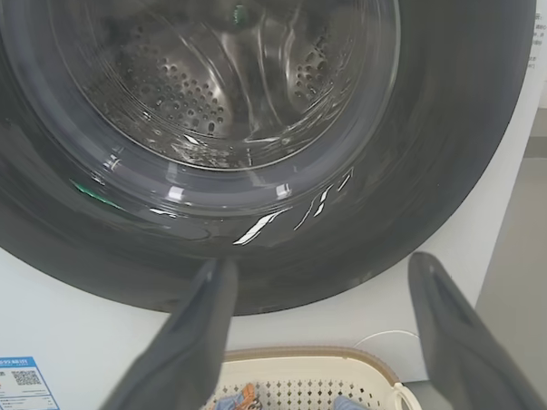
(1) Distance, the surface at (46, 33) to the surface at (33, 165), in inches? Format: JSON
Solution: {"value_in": 4.2}
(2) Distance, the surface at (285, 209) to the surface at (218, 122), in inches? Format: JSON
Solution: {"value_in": 4.1}
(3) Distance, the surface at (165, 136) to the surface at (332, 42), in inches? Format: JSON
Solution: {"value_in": 7.0}
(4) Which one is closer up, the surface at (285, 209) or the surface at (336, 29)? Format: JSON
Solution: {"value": "surface at (336, 29)"}
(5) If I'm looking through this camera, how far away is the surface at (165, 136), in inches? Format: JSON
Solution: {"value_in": 17.0}
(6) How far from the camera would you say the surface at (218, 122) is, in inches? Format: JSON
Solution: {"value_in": 16.9}
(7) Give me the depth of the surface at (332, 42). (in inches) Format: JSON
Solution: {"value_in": 14.5}
